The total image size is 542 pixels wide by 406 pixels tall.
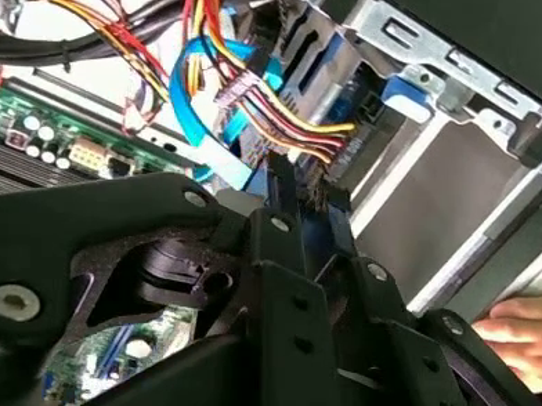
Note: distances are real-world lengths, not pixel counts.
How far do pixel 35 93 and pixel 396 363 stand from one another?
0.993 ft

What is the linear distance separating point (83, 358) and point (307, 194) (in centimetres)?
35.6

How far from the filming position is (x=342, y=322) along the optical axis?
117 millimetres

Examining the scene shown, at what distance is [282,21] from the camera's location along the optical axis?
0.297m

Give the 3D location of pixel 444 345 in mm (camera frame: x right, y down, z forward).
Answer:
(37, 31, 116)

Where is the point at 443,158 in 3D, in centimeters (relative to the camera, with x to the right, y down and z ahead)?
(9.1, -2.4, 29.3)

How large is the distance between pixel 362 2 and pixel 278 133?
0.179 feet

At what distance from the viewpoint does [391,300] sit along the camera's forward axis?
4.67 inches

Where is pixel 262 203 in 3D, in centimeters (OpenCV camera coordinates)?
(-0.2, 0.0, 13.5)

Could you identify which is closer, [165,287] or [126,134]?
[165,287]

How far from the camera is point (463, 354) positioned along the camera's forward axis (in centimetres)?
11.2

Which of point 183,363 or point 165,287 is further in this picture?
point 165,287

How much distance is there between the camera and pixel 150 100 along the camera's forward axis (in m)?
0.322

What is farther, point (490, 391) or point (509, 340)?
point (509, 340)

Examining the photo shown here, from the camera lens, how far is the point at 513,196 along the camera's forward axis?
0.701 feet

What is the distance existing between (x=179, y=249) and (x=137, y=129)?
0.252m

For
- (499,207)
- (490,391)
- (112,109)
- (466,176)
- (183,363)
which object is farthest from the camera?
(112,109)

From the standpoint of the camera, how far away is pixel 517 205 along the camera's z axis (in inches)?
8.44

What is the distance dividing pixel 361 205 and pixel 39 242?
164mm

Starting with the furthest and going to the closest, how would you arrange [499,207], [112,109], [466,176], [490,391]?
1. [112,109]
2. [466,176]
3. [499,207]
4. [490,391]

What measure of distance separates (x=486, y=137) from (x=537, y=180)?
0.187 ft

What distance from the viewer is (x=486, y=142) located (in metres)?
0.259

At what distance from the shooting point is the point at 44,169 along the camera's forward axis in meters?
0.340
